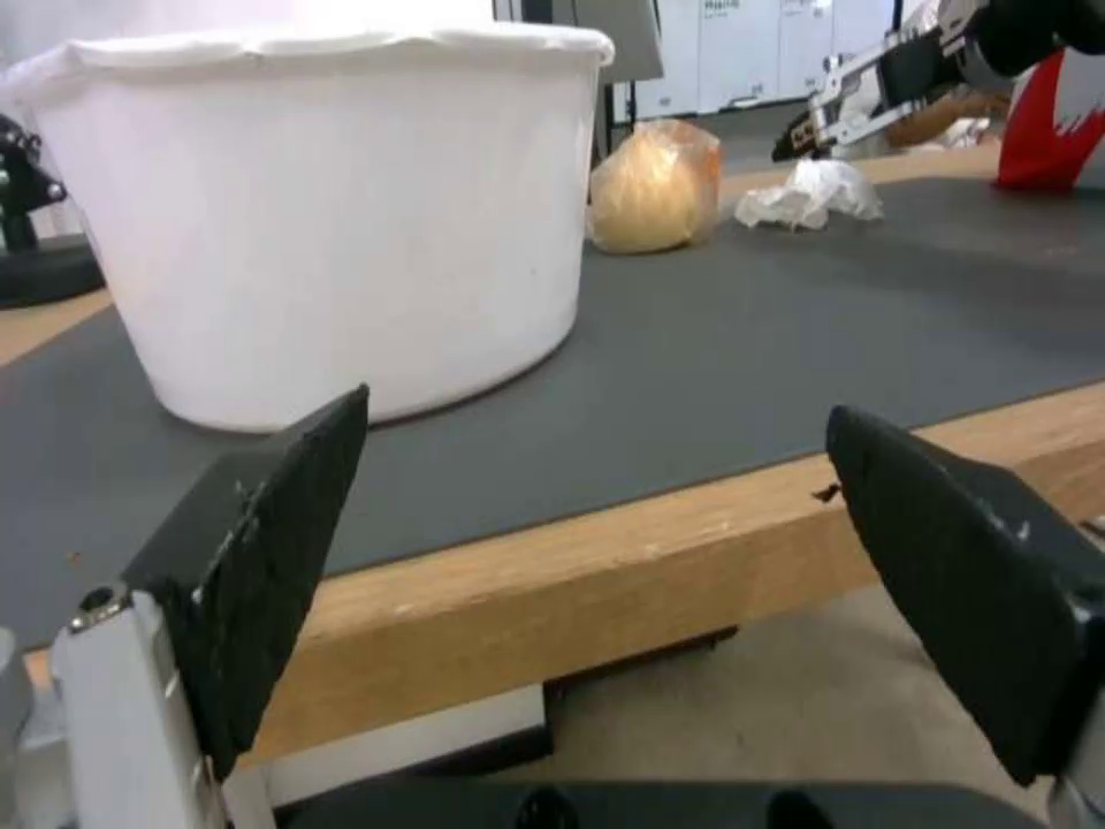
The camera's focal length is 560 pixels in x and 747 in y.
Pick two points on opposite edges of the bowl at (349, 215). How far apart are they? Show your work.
Actual span ~ 17.5 cm
Opposite edges: (82, 215), (584, 215)
Span in pixels = 584 - 82 = 502 px
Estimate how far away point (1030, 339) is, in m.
0.218
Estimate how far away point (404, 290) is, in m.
0.181
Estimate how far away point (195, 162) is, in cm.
15.5
